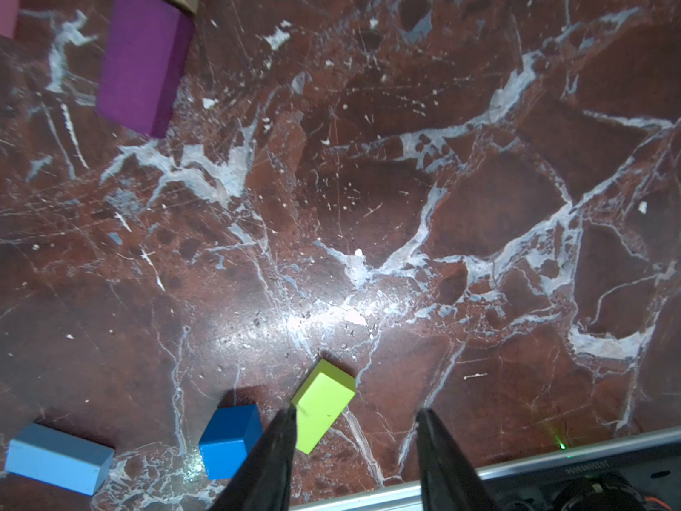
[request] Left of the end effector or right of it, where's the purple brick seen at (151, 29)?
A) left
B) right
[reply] A
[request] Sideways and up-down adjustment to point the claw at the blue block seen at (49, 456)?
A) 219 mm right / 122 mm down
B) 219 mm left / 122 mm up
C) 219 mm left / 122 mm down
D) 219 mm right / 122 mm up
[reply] C
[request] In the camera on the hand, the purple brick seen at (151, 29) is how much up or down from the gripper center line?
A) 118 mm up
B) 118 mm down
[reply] A
